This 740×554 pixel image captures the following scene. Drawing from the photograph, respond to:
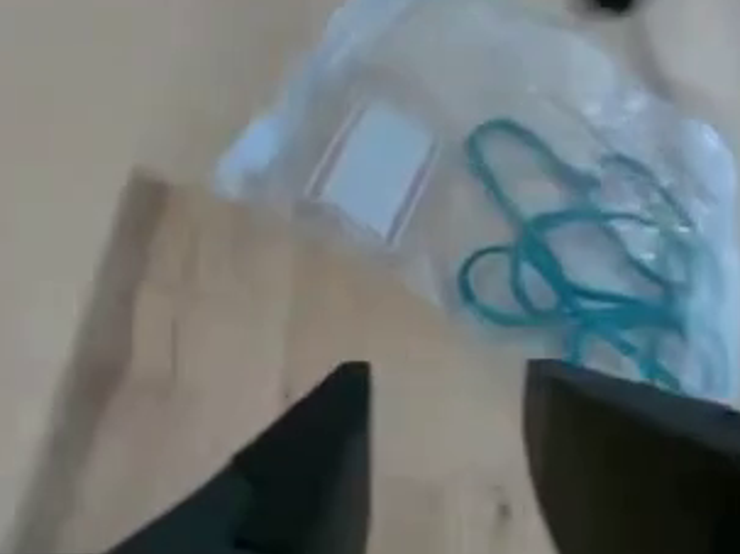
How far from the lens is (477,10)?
0.966ft

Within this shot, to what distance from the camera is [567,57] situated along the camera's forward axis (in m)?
0.306

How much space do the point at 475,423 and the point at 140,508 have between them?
8.4 cm

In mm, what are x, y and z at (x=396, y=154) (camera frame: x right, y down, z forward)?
(8, -36, 235)

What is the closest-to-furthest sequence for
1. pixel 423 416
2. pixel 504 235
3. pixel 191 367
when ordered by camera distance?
pixel 191 367
pixel 423 416
pixel 504 235

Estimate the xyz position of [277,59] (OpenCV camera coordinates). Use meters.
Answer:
(-0.027, -0.064, 0.233)

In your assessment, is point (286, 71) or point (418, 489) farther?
point (286, 71)

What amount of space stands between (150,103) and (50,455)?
3.74 inches

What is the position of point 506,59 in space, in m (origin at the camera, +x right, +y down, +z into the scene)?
(0.050, -0.079, 0.287)

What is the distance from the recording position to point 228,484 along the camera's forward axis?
0.228 feet

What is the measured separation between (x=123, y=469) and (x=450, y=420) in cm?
7.9

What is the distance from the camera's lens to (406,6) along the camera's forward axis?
0.906 ft

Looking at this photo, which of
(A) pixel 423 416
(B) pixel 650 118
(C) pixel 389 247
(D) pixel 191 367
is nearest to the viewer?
(D) pixel 191 367

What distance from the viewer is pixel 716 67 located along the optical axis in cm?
36.1

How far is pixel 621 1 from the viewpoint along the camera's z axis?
0.678ft

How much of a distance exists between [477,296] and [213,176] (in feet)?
0.258

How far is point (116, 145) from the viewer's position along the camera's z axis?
7.61 inches

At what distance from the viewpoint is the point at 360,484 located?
8.2cm

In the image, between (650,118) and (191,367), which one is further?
(650,118)

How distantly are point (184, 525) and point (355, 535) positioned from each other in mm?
26

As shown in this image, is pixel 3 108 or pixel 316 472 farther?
pixel 3 108

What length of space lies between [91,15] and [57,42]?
0.049ft

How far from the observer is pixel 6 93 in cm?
18.6
